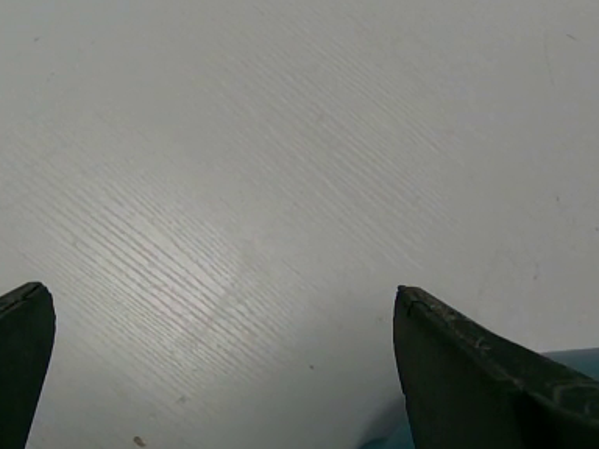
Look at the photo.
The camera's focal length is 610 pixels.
Figure out whether point [409, 153] or point [21, 75] is nearer the camera. Answer: Pretty sure it's point [21, 75].
What's the 3D distance point [473, 390] to point [21, 75]? Answer: Roughly 29.8 cm in a straight line.
How far does the camera sit from point [473, 390]? Answer: It's 9.8 cm away.
Camera distance of point [272, 81]? Answer: Roughly 37.1 cm from the viewpoint.
